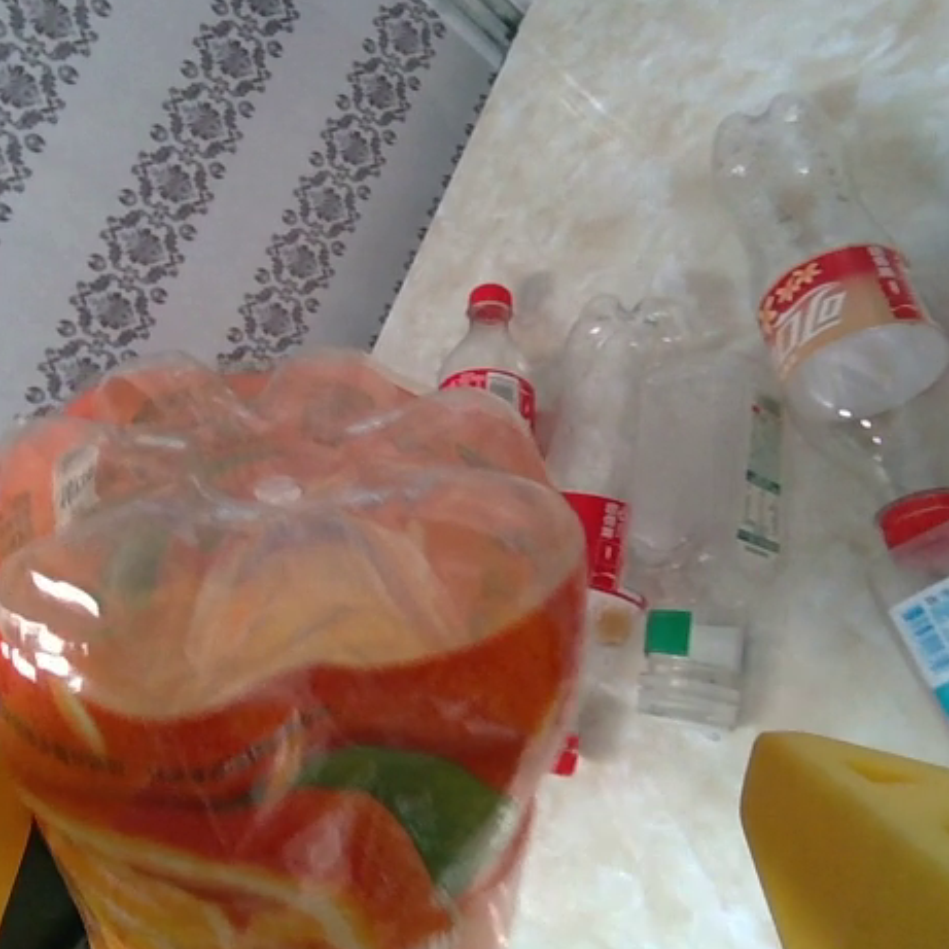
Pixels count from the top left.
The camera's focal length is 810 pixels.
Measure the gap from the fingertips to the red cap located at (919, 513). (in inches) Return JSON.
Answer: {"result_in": 10.5}
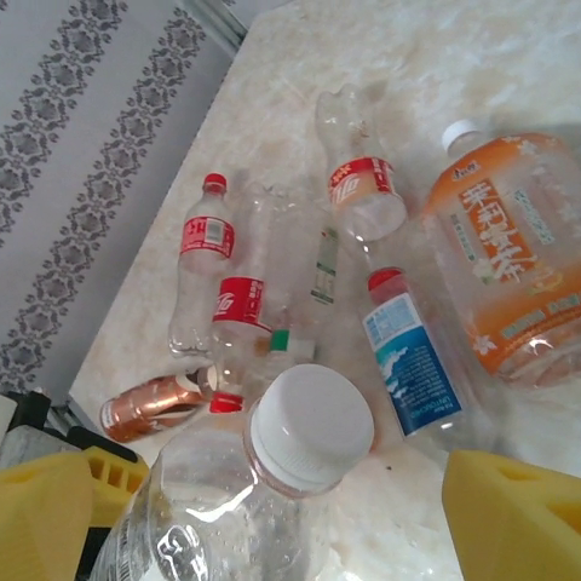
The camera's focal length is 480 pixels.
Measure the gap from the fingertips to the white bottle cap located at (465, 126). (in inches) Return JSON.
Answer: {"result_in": 13.6}
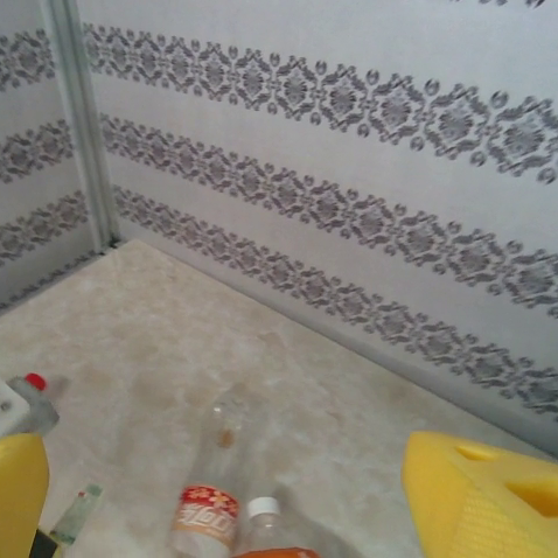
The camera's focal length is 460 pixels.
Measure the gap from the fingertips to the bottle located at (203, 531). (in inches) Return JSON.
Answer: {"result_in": 15.0}
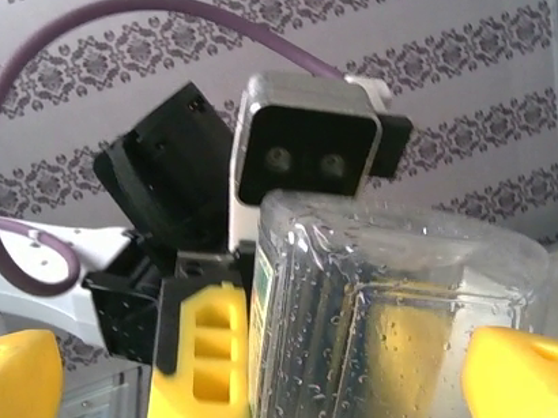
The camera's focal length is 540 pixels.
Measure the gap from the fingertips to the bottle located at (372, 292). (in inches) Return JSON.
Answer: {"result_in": 1.2}
